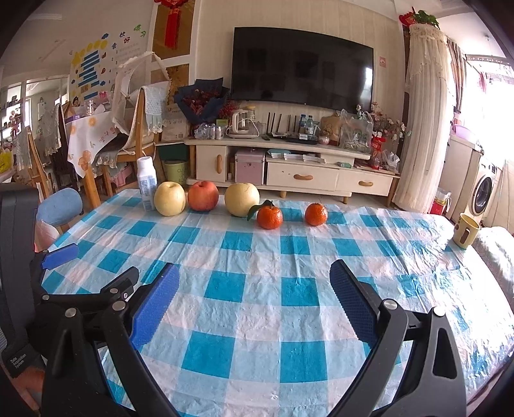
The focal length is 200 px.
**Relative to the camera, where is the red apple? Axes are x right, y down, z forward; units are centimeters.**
(-11.4, -3.3, 44.3)

